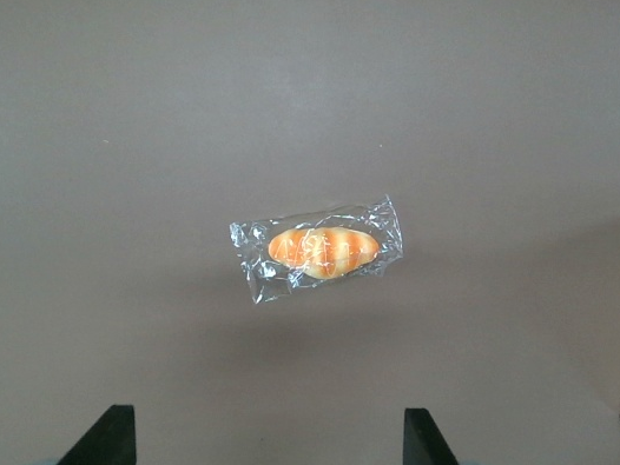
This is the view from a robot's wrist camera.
real distance pixel (x=289, y=125) to the roll at (x=323, y=252) (m): 0.156
range pixel (x=362, y=459) to pixel (x=582, y=155) (m): 0.481
Distance (pixel (x=378, y=130), pixel (x=473, y=386)) (m): 0.359
